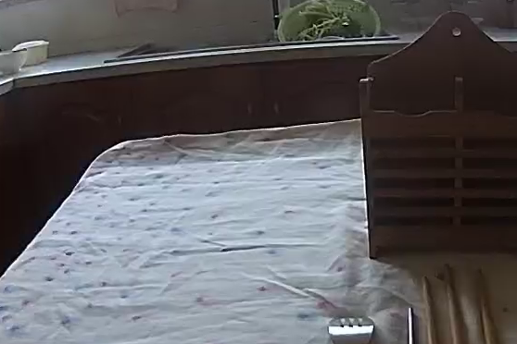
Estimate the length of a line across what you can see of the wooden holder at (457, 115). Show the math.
Real size ≈ 19.5 cm
Opposite edges: (457, 253), (458, 12)
Apparent size = √((458 - 457)² + (253 - 12)²) = 241 px
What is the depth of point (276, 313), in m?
0.378
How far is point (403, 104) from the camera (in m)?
0.459
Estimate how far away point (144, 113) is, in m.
1.481
